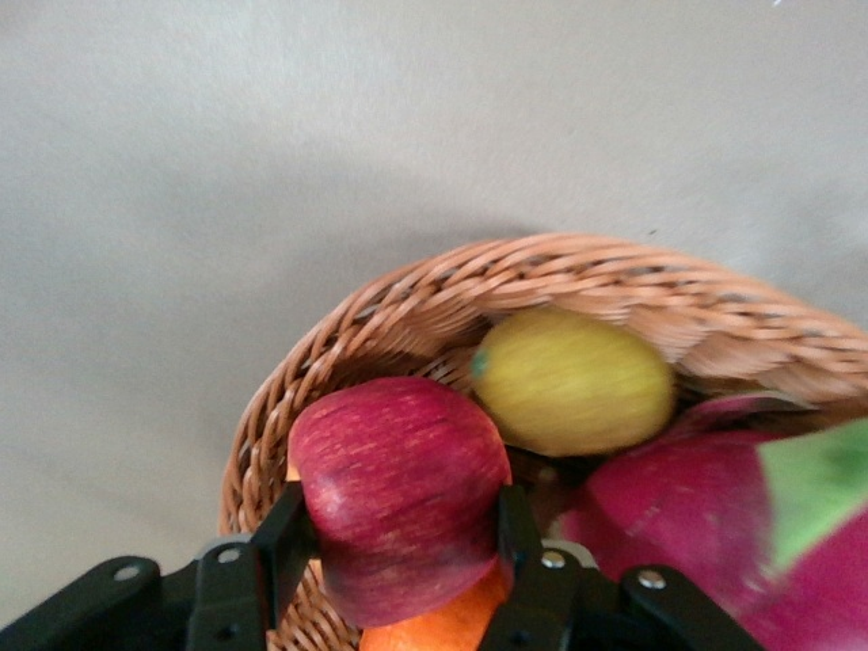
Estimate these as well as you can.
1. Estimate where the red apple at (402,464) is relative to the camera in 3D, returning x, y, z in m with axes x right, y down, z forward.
(-0.009, 0.034, 0.136)
